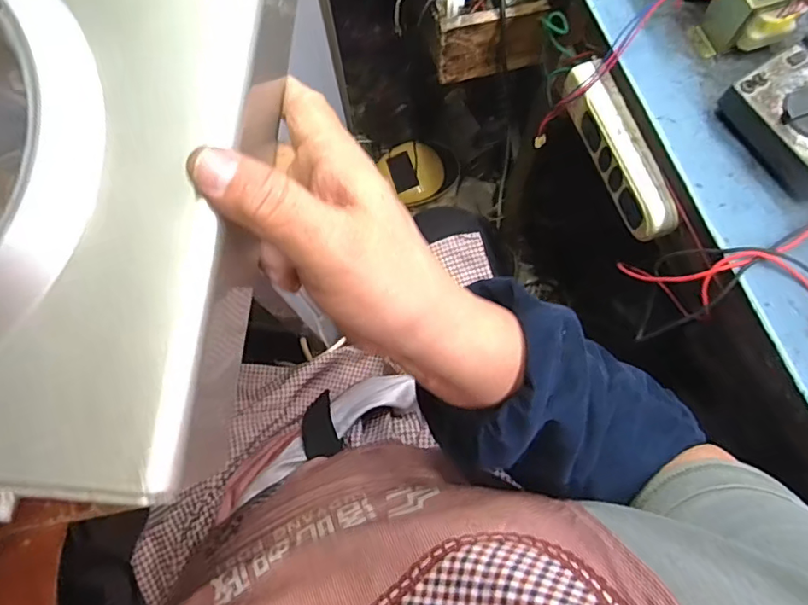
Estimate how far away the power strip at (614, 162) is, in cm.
49.6
